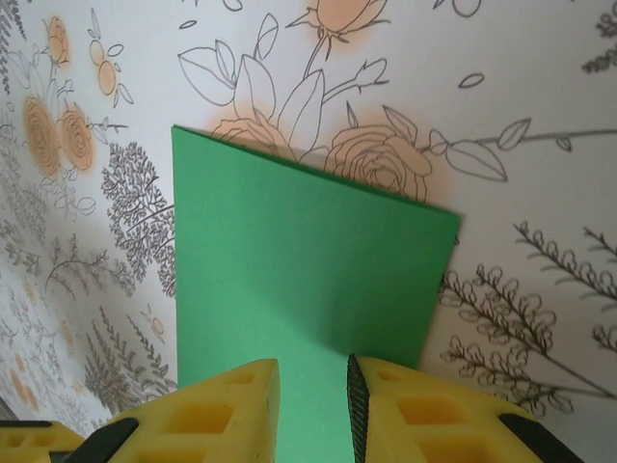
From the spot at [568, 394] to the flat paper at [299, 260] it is 65 millimetres.
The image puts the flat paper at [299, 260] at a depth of 102 millimetres.
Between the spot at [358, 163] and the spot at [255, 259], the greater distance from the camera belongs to the spot at [255, 259].
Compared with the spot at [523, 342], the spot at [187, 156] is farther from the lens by 47 millimetres.
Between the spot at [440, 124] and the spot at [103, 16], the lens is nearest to the spot at [440, 124].
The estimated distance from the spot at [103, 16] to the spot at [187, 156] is 62 millimetres.
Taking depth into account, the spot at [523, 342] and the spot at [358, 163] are 50 millimetres apart.
